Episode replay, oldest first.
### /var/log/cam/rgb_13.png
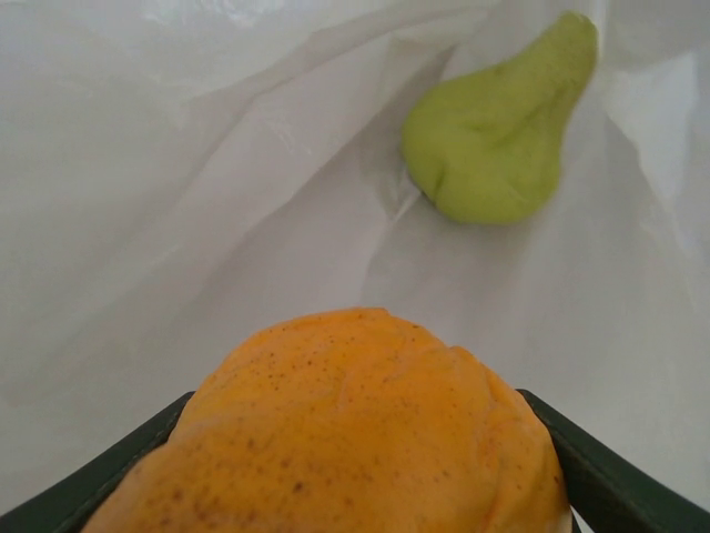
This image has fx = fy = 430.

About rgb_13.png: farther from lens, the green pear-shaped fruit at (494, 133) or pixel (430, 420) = The green pear-shaped fruit at (494, 133)
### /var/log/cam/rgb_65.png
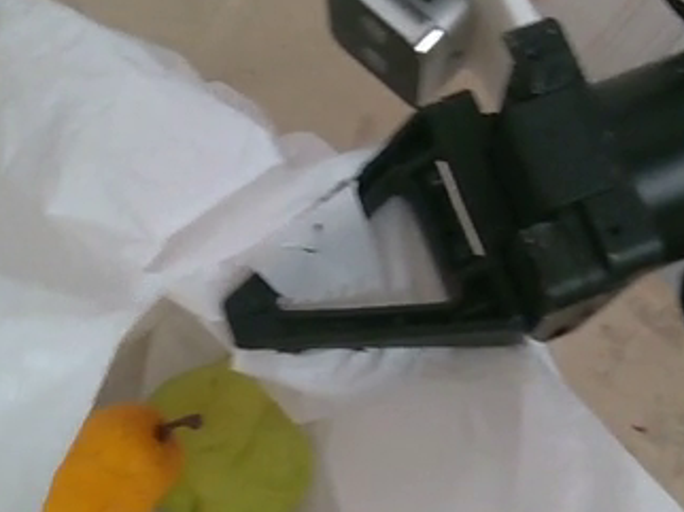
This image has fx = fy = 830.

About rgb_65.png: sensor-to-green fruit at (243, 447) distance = 30.7 centimetres
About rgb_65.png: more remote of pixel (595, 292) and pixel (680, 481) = Pixel (680, 481)
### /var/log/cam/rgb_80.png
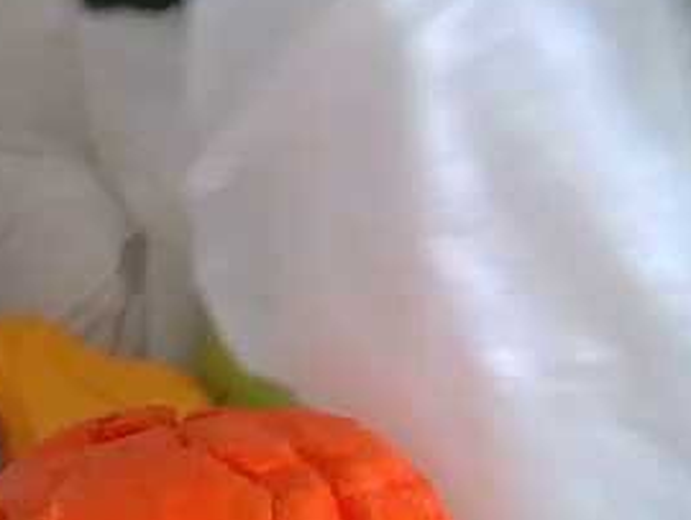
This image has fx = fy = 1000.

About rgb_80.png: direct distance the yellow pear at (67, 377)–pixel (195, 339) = 8.7 centimetres
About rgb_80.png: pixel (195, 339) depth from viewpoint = 37.9 centimetres
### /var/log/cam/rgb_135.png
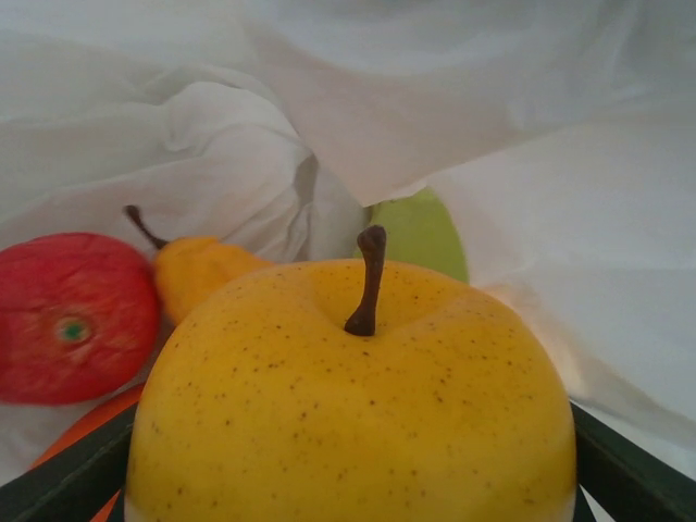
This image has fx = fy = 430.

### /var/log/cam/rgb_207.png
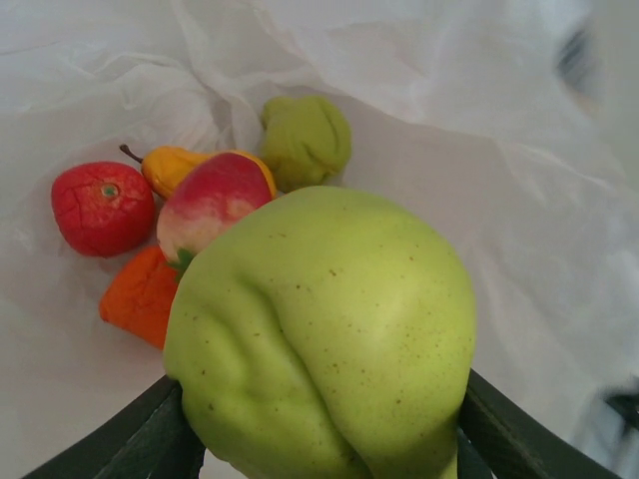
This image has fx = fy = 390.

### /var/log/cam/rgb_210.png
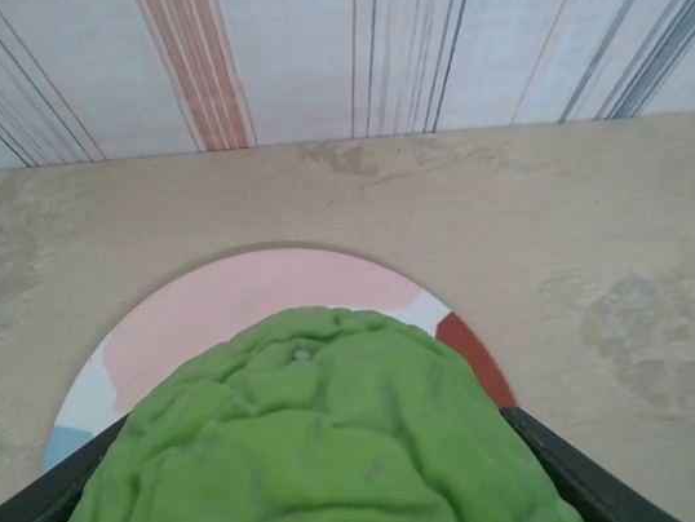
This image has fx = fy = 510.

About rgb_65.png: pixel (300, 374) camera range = 22.3 centimetres
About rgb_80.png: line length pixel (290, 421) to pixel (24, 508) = 2.7 centimetres
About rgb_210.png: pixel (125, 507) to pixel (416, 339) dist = 4.9 centimetres
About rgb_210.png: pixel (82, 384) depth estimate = 27.1 centimetres
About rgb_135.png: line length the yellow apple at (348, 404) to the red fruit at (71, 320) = 10.0 centimetres
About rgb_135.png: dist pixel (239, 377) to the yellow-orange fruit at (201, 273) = 8.7 centimetres
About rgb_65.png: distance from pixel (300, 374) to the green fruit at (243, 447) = 9.6 centimetres
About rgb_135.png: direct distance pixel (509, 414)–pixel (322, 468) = 3.2 centimetres
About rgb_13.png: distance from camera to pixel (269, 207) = 19.6 centimetres
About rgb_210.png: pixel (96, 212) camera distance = 32.1 centimetres
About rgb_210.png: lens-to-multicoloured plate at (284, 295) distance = 29.5 centimetres
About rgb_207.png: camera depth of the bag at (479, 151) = 39.9 centimetres
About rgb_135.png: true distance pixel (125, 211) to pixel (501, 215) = 21.7 centimetres
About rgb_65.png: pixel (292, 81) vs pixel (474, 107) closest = Pixel (474, 107)
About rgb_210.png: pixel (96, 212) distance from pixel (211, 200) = 7.7 centimetres
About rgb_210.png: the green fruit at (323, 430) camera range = 6.6 centimetres
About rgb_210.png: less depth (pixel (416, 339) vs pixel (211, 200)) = Pixel (416, 339)
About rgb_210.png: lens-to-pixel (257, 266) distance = 30.0 centimetres
